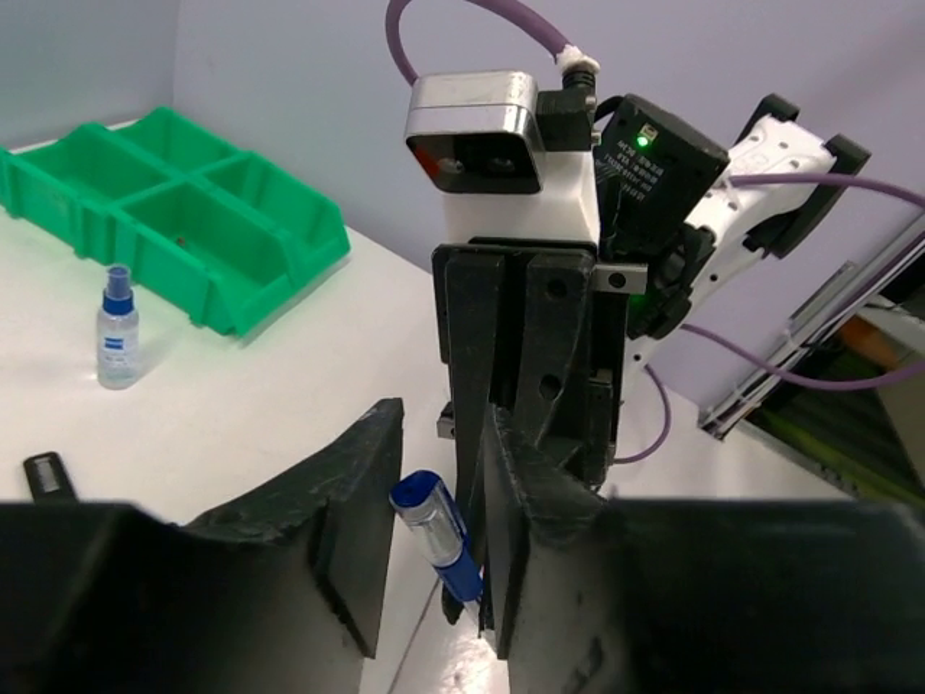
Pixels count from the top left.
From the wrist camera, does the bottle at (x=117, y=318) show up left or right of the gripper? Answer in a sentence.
For the bottle at (x=117, y=318), it's left.

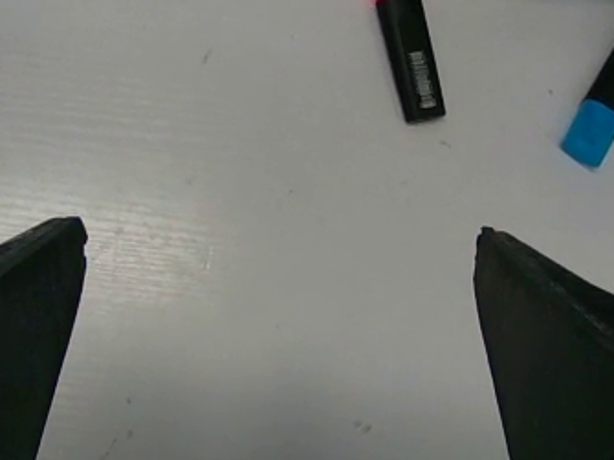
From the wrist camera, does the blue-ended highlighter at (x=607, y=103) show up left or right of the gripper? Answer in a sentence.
For the blue-ended highlighter at (x=607, y=103), it's right.

